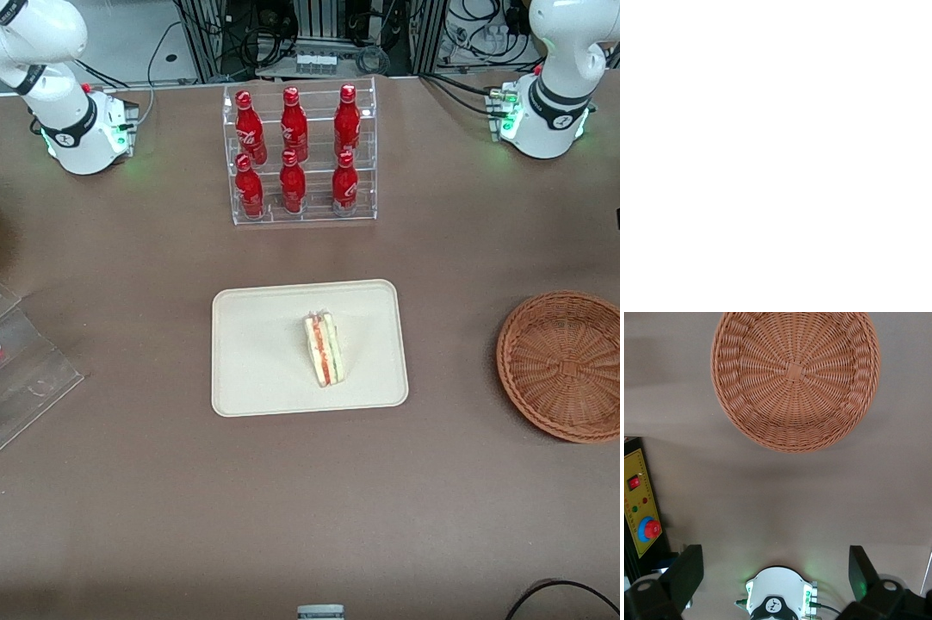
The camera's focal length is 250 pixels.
Question: Give me the depth of the point at (740, 536). Measure in cm.
Answer: 65.9

Question: Which one's nearer, the point at (872, 485) or the bare basket @ (795, 377)?
Answer: bare basket @ (795, 377)

Question: Where along the depth axis is the point at (696, 437), counting from the camera, in cm?
Answer: 56.4

Question: The point at (660, 535) and the point at (647, 585): which of them is farther from the lens?
Answer: point at (660, 535)

Question: depth from camera for the point at (707, 389)
Measure in cm.
Answer: 51.8

Question: Depth of the point at (702, 501) from the viewer, in cm?
Answer: 62.9

